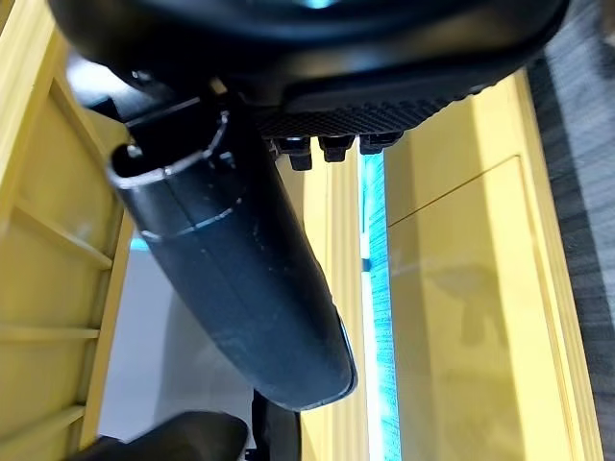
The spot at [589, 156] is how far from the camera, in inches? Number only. 26.0
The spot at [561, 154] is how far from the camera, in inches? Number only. 28.3
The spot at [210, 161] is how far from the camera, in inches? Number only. 1.8
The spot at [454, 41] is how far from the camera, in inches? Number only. 1.7
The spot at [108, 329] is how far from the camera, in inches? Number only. 27.2
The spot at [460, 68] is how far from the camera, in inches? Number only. 1.9
